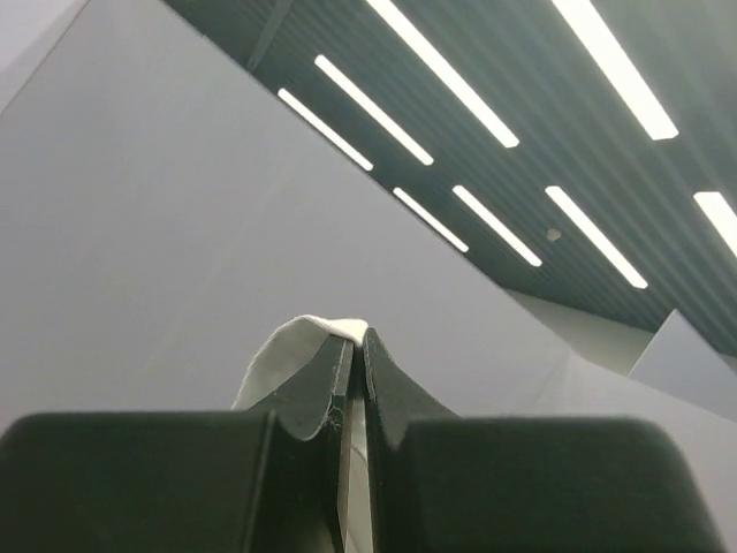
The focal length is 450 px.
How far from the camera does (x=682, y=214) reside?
2.67 meters

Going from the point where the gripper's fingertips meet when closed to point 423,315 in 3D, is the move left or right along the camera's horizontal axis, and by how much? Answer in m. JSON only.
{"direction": "right", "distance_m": 0.138}

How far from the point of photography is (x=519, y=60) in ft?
8.14

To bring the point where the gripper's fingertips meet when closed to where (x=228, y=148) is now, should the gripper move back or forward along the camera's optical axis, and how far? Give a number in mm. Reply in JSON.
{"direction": "forward", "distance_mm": 628}

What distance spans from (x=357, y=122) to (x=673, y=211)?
2.69 metres

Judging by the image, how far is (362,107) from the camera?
12.955 ft

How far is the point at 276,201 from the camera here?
2.706 ft

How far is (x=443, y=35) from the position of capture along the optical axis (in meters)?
2.66

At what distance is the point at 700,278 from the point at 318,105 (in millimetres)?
3509

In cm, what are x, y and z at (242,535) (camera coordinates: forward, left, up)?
(2.9, 0.8, -1.6)

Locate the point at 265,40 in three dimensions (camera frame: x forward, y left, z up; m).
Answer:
(3.746, 0.786, 2.003)

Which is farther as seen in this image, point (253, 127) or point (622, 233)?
point (622, 233)

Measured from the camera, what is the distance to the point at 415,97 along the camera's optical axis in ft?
11.08

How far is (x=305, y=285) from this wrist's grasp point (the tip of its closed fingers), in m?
0.73

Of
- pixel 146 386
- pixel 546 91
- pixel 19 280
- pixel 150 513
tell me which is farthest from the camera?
pixel 546 91

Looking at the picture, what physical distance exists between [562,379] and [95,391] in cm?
103.8

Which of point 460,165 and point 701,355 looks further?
point 460,165

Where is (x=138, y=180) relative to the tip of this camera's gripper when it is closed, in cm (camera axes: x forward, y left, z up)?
(58.6, 36.1, 18.3)

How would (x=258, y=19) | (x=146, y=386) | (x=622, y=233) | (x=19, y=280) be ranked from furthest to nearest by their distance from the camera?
(x=258, y=19) → (x=622, y=233) → (x=146, y=386) → (x=19, y=280)

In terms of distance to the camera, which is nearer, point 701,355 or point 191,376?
point 191,376

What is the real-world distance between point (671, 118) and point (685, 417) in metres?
1.88

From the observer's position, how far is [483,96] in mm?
2907

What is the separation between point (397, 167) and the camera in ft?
14.85

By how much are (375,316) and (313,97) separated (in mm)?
3901

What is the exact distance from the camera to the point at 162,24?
70.3cm

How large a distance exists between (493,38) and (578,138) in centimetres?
78.9

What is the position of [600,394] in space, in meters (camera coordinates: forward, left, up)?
(1.050, -0.565, -0.267)
